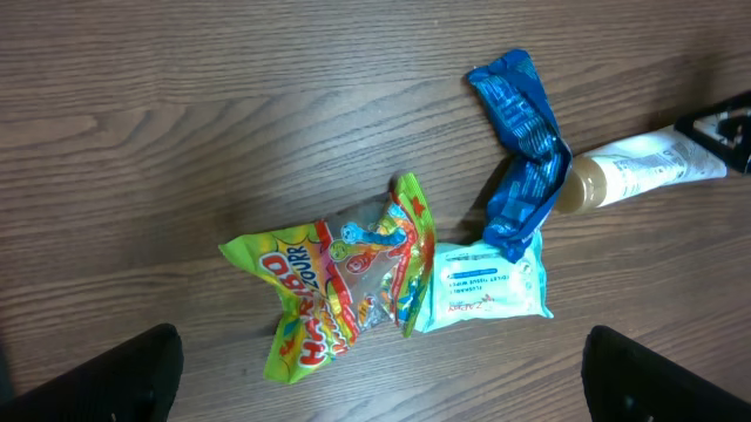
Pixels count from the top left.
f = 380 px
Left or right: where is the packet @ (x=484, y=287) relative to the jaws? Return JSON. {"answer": "right"}
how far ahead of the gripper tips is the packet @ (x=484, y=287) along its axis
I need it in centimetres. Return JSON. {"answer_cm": 19.8}
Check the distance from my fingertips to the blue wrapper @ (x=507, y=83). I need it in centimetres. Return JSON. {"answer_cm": 28.4}
